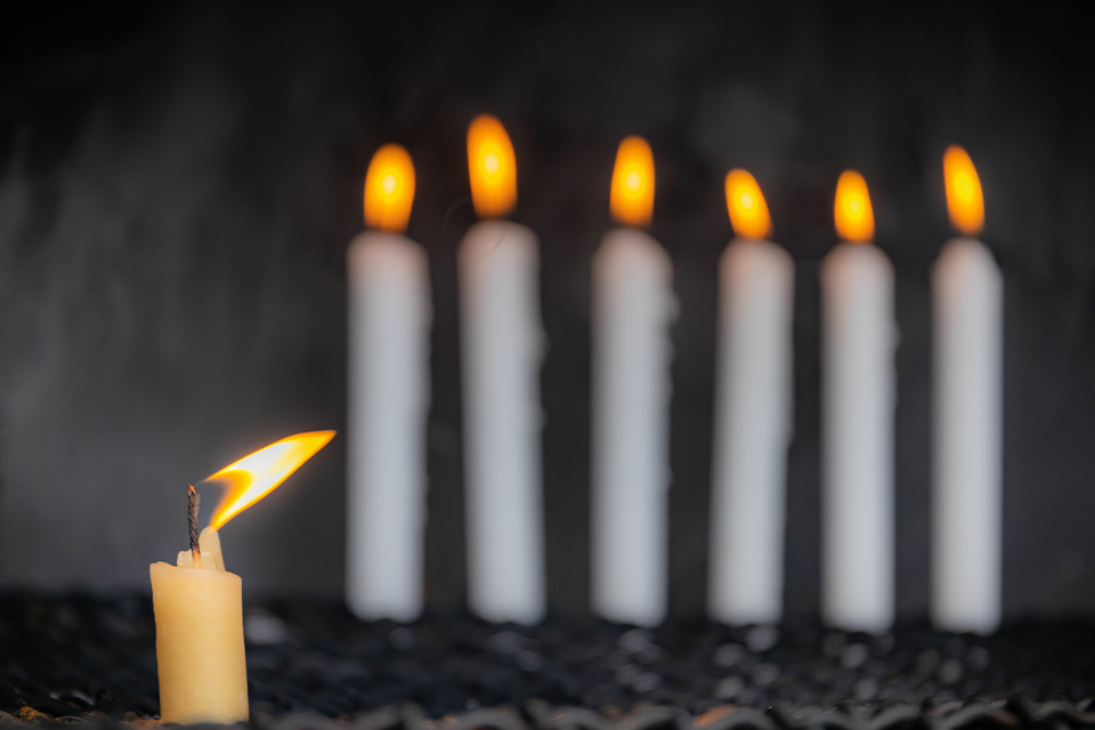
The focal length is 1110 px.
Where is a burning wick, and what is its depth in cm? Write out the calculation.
Location: (193, 522)
Edge pixels: (191, 484), (196, 567)
Apparent size = √((196 - 191)² + (567 - 484)²) = 83 px
True size ≈ 1.2 cm
Depth = focal length × true size / apparent size = 1110 × 1.2 / 83 = 16.0 cm
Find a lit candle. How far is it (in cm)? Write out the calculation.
Location: (502, 390)
Edge pixels: (492, 116), (509, 619)
Apparent size = √((509 - 492)² + (619 - 116)²) = 503 px
True size ≈ 14.3 cm
Depth = focal length × true size / apparent size = 1110 × 14.3 / 503 = 31.6 cm
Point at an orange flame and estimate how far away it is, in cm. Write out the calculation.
Location: (264, 471)
Edge pixels: (212, 520), (333, 431)
Apparent size = √((333 - 212)² + (520 - 431)²) = 150 px
True size ≈ 2.2 cm
Depth = focal length × true size / apparent size = 1110 × 2.2 / 150 = 16.3 cm
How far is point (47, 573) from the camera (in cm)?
30.6
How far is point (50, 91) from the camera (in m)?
0.305
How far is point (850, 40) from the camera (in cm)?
34.8
